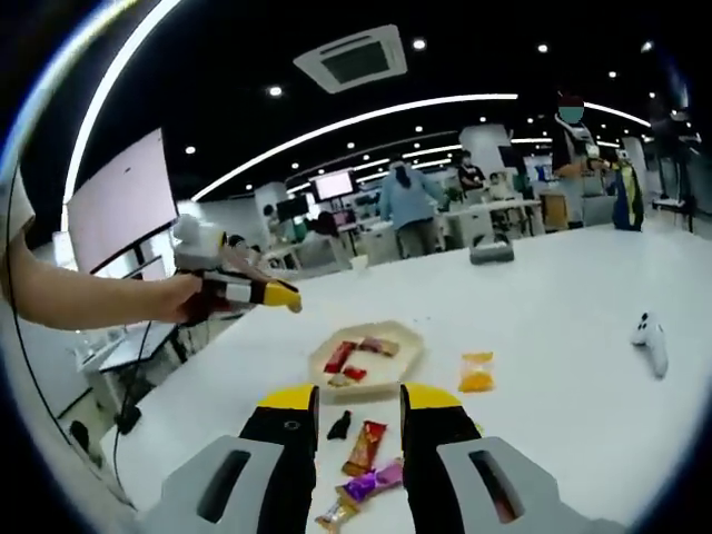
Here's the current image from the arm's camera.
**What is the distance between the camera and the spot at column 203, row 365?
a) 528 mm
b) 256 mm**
a)

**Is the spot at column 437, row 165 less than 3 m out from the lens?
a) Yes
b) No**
b)

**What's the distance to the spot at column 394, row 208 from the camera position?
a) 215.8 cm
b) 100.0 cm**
a)

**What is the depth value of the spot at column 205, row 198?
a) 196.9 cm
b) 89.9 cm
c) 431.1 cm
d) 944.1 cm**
c)

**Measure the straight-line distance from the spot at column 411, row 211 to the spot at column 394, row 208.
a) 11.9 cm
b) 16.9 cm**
b)

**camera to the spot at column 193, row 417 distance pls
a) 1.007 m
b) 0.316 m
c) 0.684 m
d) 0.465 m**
b)

